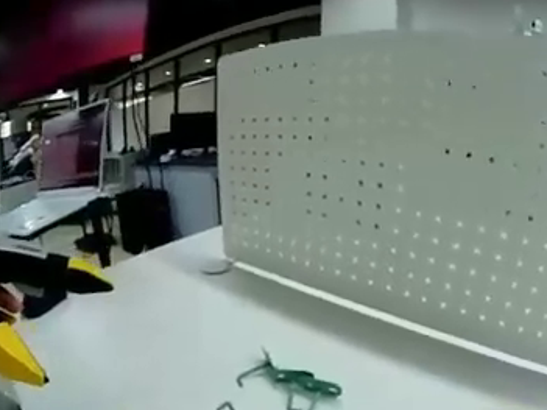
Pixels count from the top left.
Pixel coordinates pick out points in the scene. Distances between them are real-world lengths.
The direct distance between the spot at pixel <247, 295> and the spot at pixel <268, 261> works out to 71 millimeters.
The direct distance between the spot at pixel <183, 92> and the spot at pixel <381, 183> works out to 5275 millimeters.
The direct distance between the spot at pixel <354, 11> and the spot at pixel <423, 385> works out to 2941 millimeters.
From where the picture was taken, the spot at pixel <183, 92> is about 5050 millimeters away.
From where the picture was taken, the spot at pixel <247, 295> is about 485 millimeters away.
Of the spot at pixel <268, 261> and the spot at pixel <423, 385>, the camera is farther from the spot at pixel <268, 261>.
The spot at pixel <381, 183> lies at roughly 377 millimeters from the camera.
